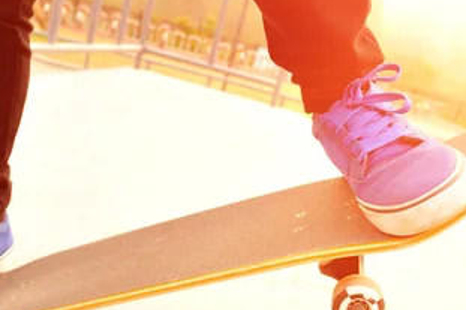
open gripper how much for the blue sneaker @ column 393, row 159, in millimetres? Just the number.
111
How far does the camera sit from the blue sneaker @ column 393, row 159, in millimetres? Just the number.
788
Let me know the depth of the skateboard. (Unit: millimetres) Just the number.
752
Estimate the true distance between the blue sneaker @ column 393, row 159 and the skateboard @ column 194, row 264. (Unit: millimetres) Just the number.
276
